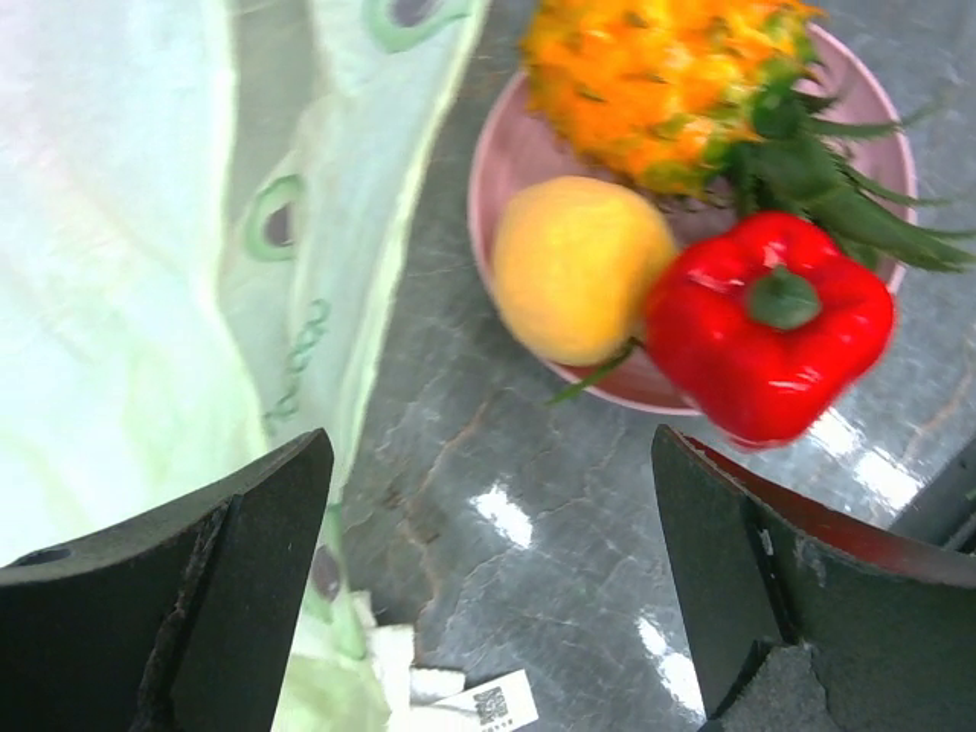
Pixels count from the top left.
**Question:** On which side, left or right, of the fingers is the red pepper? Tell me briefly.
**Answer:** Hmm, right.

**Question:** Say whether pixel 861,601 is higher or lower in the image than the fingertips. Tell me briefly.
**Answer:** Pixel 861,601 is lower in the image.

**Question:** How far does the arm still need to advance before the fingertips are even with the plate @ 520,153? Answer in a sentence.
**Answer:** It's 7.8 inches.

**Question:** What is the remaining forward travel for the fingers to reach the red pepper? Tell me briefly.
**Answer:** About 2.0 inches along the axis.

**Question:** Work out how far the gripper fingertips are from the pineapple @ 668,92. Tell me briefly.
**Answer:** 5.8 inches in a straight line.

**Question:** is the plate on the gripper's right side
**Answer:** yes

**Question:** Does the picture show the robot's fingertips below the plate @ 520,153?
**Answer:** Yes.

